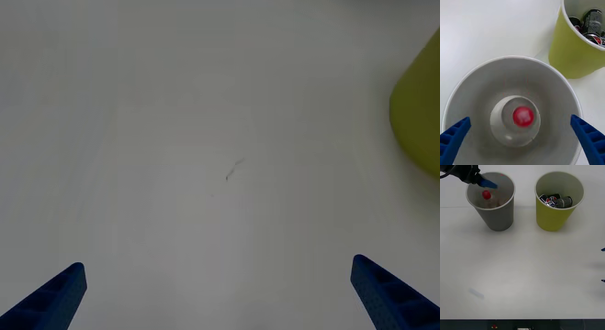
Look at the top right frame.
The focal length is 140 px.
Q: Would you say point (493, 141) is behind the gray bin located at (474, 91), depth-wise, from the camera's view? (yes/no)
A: Yes.
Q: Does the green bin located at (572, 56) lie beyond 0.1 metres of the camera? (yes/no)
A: Yes.
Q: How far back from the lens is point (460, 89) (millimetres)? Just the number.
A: 214
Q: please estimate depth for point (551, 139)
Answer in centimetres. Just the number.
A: 28.9
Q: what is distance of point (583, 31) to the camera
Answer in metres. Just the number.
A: 0.335
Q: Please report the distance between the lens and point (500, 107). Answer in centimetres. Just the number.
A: 39.7
